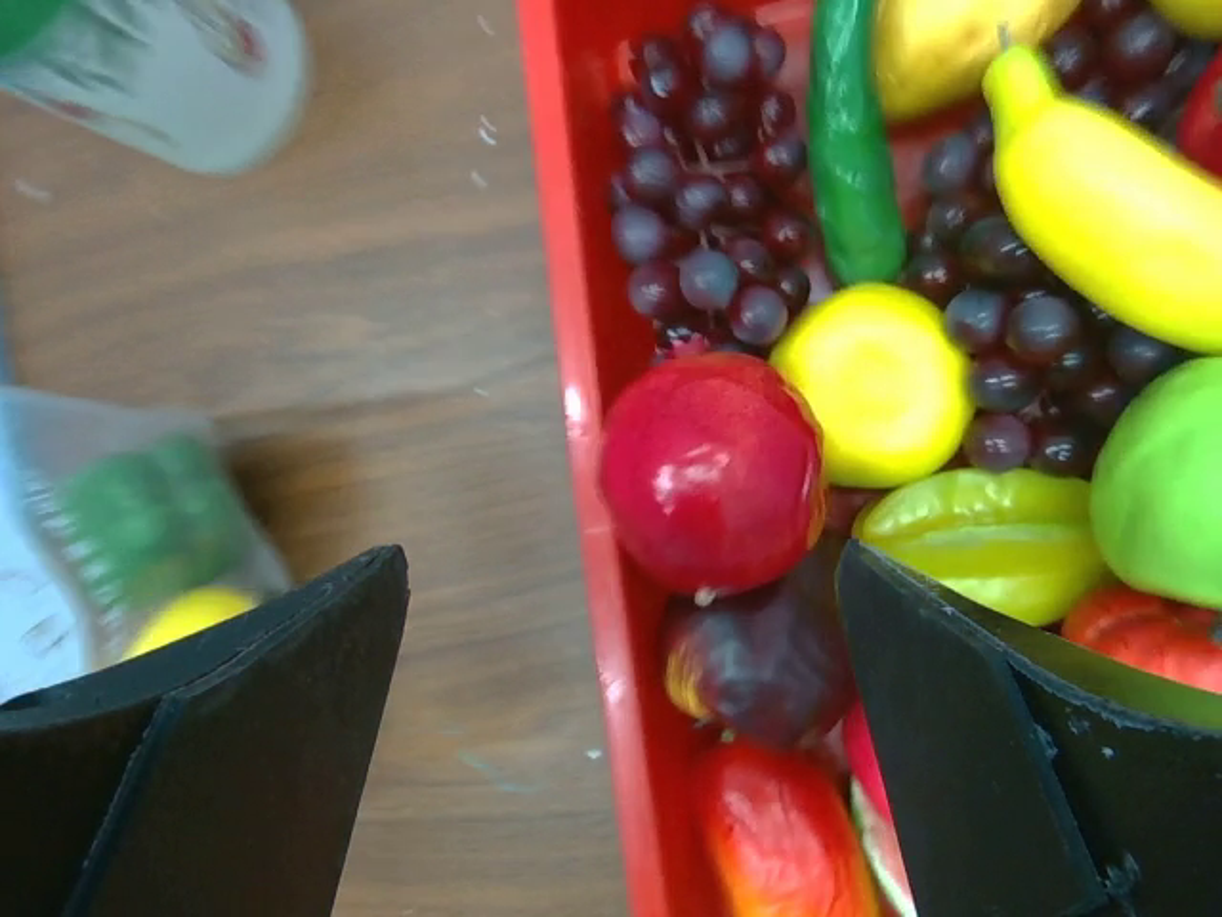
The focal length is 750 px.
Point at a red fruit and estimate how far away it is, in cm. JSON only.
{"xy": [711, 470], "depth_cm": 21.0}
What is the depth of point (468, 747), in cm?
35.9
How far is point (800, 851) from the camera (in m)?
0.273
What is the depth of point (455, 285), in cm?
35.1
